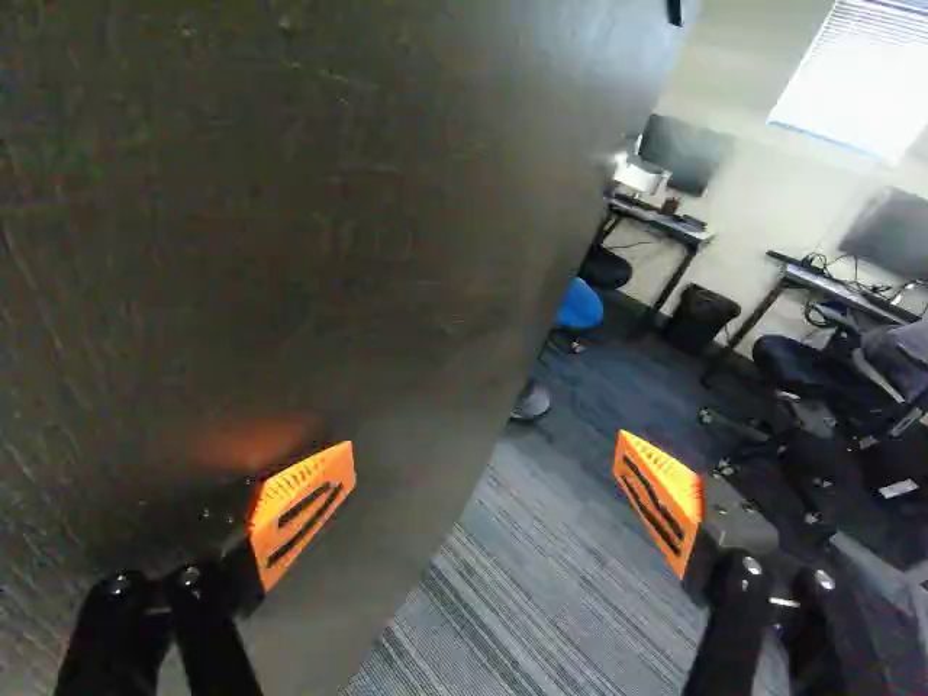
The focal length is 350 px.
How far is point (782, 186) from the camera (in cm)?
208.1
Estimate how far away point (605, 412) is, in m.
1.669
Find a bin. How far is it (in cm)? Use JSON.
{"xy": [703, 312], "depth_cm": 236.6}
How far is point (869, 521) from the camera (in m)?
1.566
